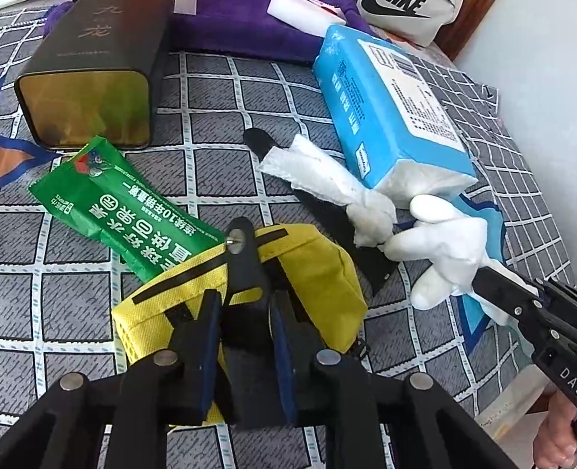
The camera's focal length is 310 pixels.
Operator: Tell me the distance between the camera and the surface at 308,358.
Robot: 8.2 centimetres.
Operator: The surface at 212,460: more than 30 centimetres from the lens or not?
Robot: No.
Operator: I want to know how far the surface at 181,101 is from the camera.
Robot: 19.7 centimetres.
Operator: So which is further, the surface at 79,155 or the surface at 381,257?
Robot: The surface at 381,257.
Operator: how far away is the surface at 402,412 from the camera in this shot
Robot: 6.7 centimetres.
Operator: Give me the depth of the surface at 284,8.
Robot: 27.9 centimetres.
